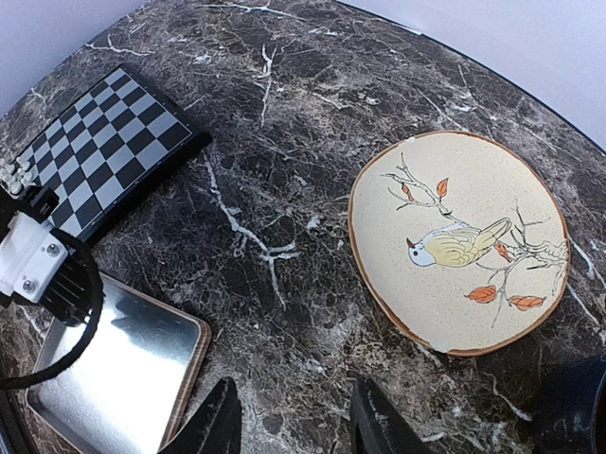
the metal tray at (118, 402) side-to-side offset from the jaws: left: 15.5 cm
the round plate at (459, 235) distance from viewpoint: 24.7 cm
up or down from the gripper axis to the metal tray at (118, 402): down
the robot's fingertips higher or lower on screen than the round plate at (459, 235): lower
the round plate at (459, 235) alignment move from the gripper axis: right: 13.7 cm, down: 2.5 cm
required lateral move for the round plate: right
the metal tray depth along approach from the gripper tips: 7.8 cm
